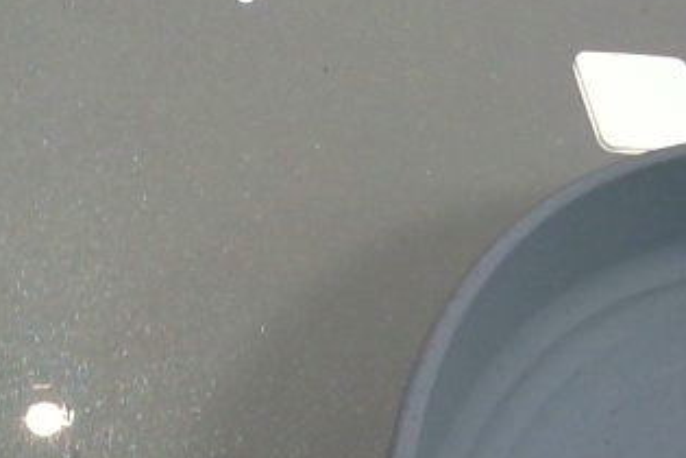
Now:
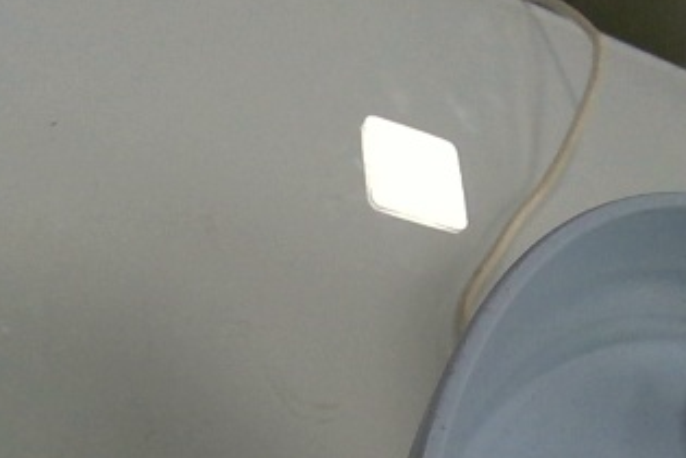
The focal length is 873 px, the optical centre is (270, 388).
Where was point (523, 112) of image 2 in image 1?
out of view
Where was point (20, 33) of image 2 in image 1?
out of view
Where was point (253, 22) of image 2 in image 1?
out of view
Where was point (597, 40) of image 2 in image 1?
out of view
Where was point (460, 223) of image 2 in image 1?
out of view
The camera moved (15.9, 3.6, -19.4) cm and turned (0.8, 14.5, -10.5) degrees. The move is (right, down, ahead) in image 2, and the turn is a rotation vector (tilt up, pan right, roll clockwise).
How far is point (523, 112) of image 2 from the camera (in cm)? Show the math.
In image 1: out of view, so can't triangulate
Depth by eye ~ 60.6 cm
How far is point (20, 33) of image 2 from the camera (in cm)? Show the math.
In image 1: out of view, so can't triangulate
Depth by eye ~ 43.6 cm
